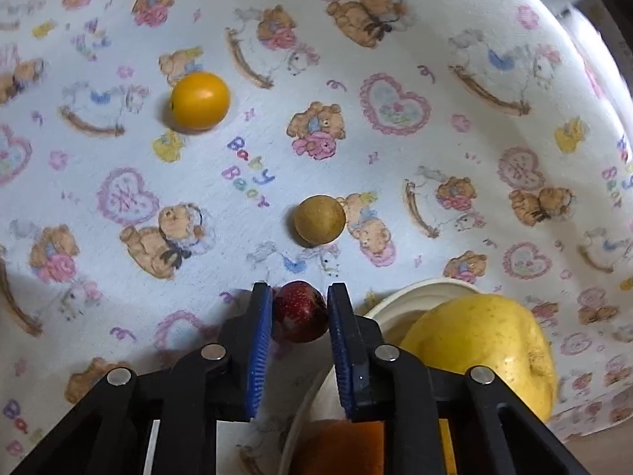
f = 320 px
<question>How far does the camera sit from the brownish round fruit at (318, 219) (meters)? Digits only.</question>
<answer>0.143</answer>
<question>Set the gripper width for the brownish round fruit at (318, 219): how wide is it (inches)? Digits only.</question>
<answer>0.9</answer>
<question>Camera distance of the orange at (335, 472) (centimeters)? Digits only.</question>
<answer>7.9</answer>
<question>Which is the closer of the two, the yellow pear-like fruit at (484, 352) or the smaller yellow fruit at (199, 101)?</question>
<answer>yellow pear-like fruit</answer>
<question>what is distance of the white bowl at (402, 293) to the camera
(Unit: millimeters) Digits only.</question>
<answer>136</answer>
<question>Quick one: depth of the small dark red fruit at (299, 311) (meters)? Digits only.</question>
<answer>0.115</answer>
